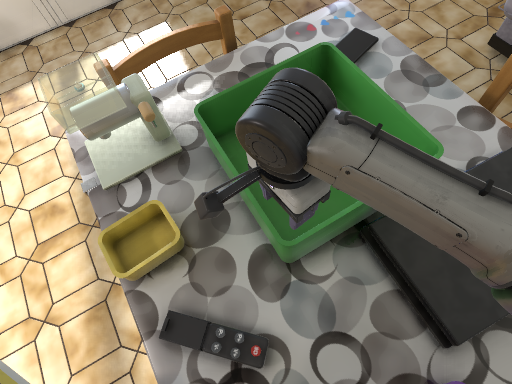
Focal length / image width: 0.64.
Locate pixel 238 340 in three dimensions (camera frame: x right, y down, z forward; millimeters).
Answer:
(-31, 264, 595)

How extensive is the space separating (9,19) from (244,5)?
155.9cm

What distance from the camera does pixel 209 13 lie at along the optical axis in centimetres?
229.4

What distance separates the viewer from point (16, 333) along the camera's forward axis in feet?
4.66

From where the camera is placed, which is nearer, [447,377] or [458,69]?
[447,377]

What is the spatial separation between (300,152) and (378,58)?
2.553 ft

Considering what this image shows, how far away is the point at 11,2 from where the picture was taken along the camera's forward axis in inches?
84.59

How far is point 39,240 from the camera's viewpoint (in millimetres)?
1614

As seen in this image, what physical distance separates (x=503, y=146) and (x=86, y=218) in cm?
166.8

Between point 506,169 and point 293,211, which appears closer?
point 293,211

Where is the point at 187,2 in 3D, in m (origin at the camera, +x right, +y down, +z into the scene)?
(-0.486, -1.345, 2.376)

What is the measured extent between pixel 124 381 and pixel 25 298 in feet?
2.00

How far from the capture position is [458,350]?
0.58 m

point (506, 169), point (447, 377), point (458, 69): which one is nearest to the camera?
point (447, 377)

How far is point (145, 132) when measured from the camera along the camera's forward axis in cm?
85.9

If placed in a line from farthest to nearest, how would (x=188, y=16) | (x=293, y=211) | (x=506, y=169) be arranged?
1. (x=188, y=16)
2. (x=506, y=169)
3. (x=293, y=211)

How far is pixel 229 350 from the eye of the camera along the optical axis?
59.4 cm

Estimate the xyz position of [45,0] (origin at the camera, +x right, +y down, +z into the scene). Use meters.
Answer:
(-1.404, -1.277, 2.233)

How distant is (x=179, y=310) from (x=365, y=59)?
0.79 m

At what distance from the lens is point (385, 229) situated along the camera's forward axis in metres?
0.64

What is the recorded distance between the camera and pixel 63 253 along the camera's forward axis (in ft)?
5.15

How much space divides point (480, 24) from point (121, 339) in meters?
2.56

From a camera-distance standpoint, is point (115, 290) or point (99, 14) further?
point (99, 14)
